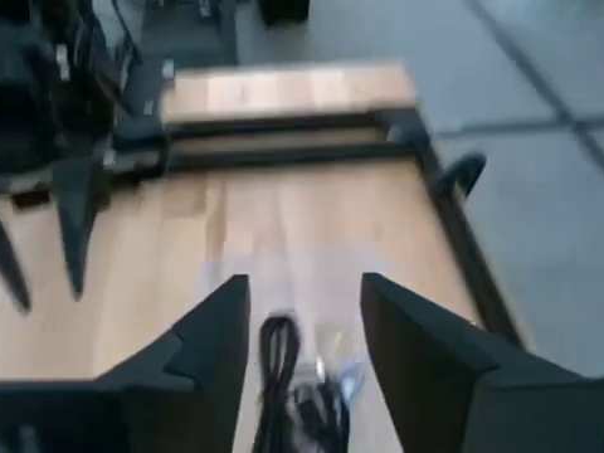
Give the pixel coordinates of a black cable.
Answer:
(287, 376)

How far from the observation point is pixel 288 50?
1726 mm

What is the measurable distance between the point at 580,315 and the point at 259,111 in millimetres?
1035

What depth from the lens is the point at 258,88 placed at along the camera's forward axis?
511mm

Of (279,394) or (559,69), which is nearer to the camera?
(279,394)

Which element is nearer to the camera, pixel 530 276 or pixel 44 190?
pixel 44 190

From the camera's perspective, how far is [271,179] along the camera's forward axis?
0.441 meters

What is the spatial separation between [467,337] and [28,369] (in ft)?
1.192

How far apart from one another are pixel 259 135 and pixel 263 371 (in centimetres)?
26.5

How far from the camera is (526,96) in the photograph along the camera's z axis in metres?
1.604

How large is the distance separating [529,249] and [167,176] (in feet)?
3.598

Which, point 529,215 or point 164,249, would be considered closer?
point 164,249

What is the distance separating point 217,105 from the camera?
19.26 inches

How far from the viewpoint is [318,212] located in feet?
1.368

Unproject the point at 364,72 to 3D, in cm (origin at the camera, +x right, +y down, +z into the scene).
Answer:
(8.0, -20.1, 53.8)

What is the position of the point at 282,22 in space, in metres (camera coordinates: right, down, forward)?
(-0.091, -0.931, 1.851)

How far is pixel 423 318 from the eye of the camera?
3.15 inches

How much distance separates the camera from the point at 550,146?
144.8cm
